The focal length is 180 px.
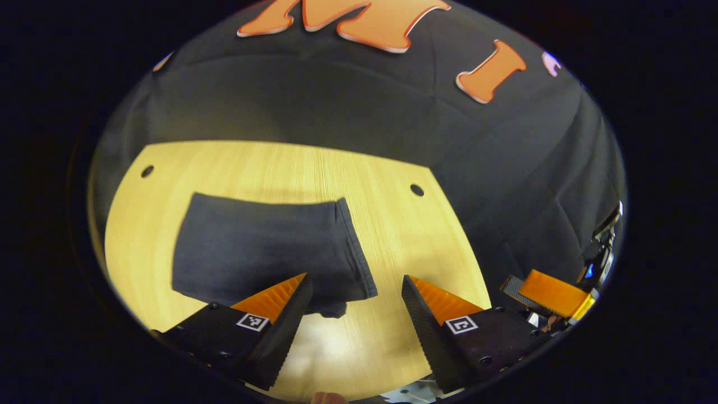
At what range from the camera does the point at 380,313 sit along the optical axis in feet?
0.807

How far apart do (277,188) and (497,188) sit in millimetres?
752

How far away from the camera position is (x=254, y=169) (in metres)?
0.373

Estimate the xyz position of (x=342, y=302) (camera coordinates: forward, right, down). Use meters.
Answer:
(0.240, -0.025, 0.168)

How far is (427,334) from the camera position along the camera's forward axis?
0.253ft

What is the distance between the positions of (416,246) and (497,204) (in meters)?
0.557

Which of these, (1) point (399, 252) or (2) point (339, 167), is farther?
(2) point (339, 167)

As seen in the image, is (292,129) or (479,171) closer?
(292,129)

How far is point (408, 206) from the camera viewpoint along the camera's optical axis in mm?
433

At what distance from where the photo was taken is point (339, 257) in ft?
0.953

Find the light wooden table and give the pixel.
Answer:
(392, 224)

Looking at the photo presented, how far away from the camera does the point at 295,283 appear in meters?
0.132

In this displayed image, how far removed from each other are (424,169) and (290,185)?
1.515ft

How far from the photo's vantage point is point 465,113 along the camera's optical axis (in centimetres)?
37.8

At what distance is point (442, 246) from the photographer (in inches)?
15.27

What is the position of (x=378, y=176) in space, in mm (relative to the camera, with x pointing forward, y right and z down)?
(479, 53, -92)

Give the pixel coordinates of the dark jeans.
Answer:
[269, 252]

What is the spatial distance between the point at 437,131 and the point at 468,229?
1.914 ft

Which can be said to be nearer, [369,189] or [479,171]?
[369,189]
